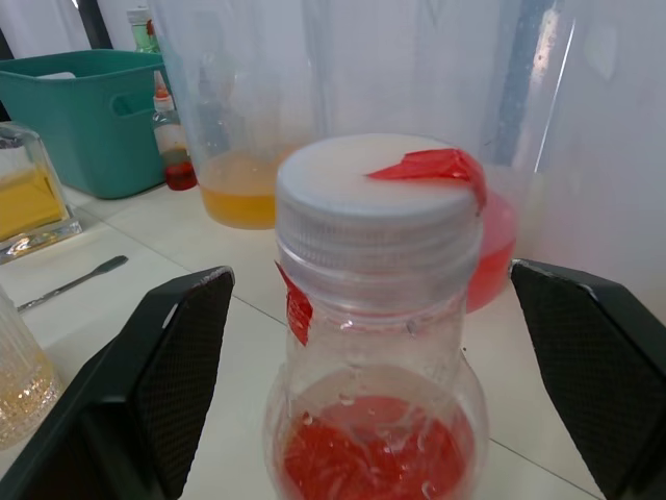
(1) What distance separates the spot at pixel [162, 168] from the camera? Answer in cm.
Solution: ~55.4 centimeters
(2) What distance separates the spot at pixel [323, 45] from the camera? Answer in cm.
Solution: ~29.8 centimeters
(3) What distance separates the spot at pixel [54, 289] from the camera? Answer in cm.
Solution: ~37.6 centimeters
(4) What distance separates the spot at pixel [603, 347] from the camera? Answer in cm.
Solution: ~6.7 centimeters
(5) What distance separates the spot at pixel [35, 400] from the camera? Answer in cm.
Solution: ~25.6 centimeters
